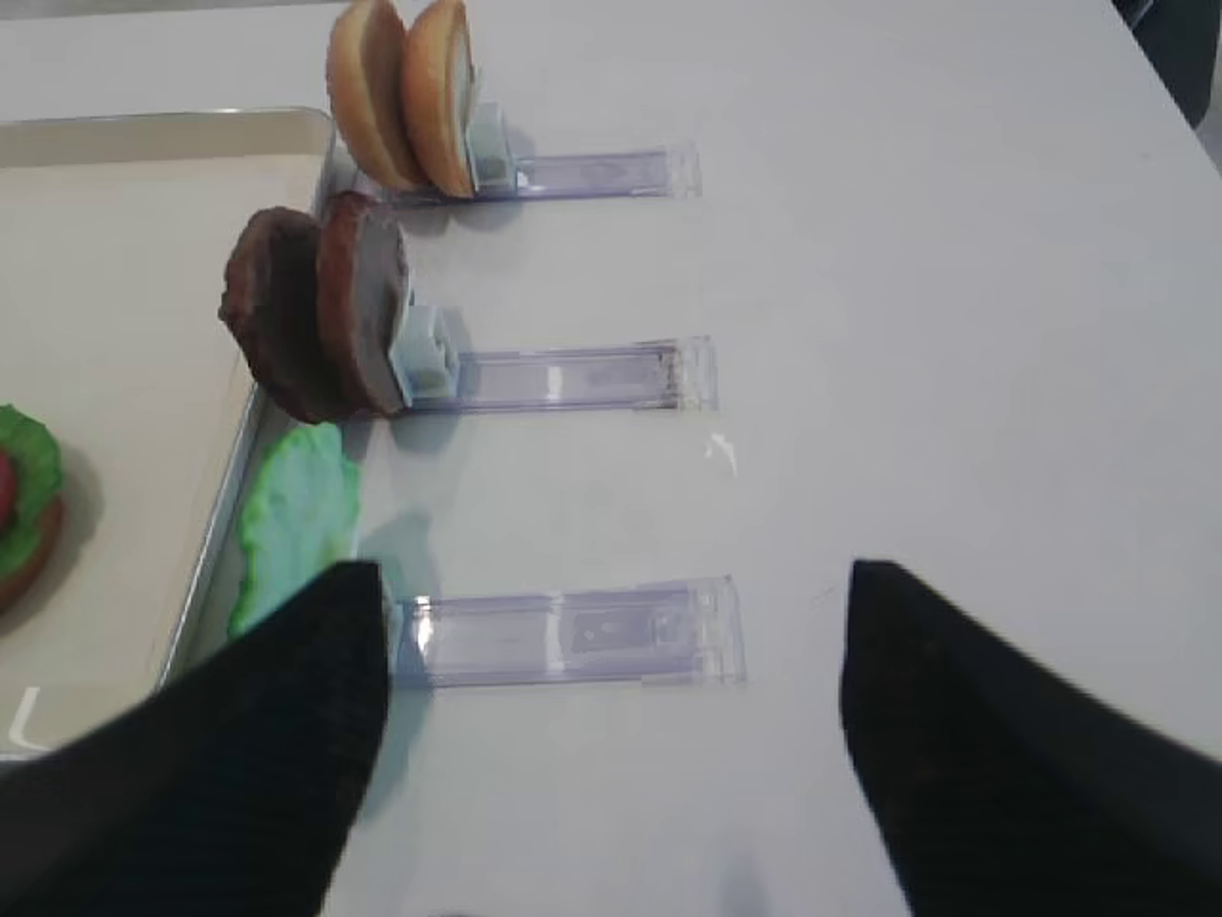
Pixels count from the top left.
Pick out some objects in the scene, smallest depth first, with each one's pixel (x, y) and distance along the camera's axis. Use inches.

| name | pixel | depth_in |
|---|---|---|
| green lettuce slice | [298, 518] | 11.4 |
| clear plastic dispenser rail | [678, 631] | 13.7 |
| brown burger patty | [361, 272] | 14.1 |
| brown burger patty | [270, 297] | 14.1 |
| red tomato slice | [8, 488] | 14.6 |
| green lettuce slice | [33, 451] | 15.3 |
| clear plastic dispenser rail | [680, 373] | 16.8 |
| clear plastic dispenser rail | [499, 174] | 19.7 |
| beige tray | [117, 235] | 19.8 |

